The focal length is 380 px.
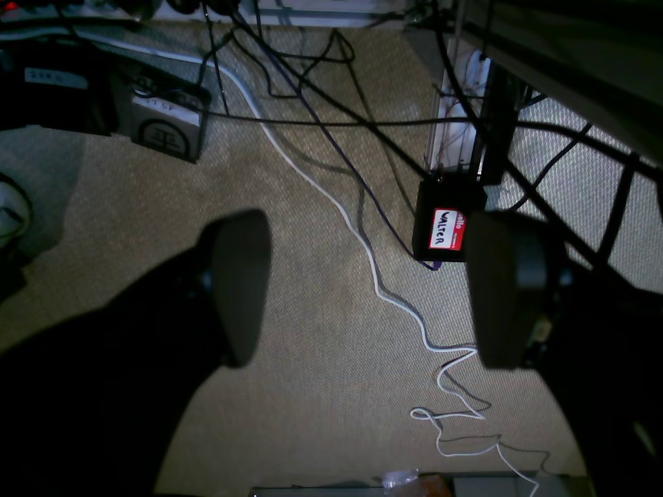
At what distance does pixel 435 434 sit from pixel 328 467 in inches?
11.28

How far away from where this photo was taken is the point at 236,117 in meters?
0.447

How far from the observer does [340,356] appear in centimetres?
65.7

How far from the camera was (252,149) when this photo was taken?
46.7 cm

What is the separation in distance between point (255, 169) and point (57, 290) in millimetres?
405

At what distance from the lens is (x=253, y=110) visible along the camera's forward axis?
1.455 feet

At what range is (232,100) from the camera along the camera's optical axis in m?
0.441

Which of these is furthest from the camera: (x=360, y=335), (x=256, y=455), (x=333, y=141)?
(x=256, y=455)

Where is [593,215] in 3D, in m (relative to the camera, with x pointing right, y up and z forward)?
(0.357, 0.045, 0.473)

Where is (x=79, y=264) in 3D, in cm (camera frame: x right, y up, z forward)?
(-36.9, -2.3, 60.0)

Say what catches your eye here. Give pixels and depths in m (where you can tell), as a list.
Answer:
- thin white cable [404,311]
- red-and-white name sticker [445,231]
- beige woven carpet [314,359]: 0.671 m

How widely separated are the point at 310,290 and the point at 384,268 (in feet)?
0.390

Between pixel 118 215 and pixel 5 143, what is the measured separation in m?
0.140

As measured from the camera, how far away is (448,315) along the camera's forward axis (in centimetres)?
57.9

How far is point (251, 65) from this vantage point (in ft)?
1.377

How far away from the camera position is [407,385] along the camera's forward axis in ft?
2.252

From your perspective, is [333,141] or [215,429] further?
[215,429]

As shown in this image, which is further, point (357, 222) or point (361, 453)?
point (361, 453)
